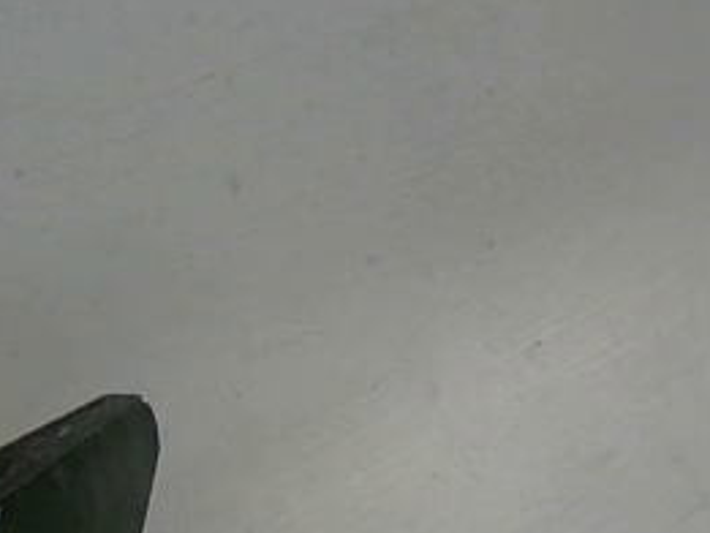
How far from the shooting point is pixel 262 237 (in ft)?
1.20

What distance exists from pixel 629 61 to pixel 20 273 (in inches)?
8.98

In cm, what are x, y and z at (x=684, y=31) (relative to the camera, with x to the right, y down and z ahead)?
(12.7, -9.1, 40.2)

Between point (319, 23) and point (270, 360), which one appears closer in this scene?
point (270, 360)

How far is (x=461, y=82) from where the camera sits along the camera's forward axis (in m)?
0.39

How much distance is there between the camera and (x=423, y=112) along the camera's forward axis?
38.4 centimetres

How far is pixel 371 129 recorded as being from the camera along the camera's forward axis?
0.38 meters

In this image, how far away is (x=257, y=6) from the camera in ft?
1.29

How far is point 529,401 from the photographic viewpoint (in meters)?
0.35

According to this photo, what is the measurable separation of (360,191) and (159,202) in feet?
0.22

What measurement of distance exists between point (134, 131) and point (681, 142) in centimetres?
19.5

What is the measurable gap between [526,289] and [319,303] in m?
0.07

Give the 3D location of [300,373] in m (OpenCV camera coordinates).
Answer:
(-0.017, 0.035, 0.349)

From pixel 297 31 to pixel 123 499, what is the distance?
27.3 cm

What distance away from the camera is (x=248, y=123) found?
378mm

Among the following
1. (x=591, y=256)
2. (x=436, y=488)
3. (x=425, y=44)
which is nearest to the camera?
(x=436, y=488)

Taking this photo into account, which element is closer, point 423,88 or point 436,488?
point 436,488

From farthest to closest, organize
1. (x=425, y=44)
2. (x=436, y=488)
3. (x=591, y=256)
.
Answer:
(x=425, y=44)
(x=591, y=256)
(x=436, y=488)

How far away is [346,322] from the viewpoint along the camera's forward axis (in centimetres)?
35.6

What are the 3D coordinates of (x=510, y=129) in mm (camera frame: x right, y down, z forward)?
(56, -49, 384)

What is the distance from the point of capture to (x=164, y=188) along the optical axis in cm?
36.8

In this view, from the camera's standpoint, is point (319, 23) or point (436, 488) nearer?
point (436, 488)

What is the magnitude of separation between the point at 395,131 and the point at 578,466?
13.2 cm
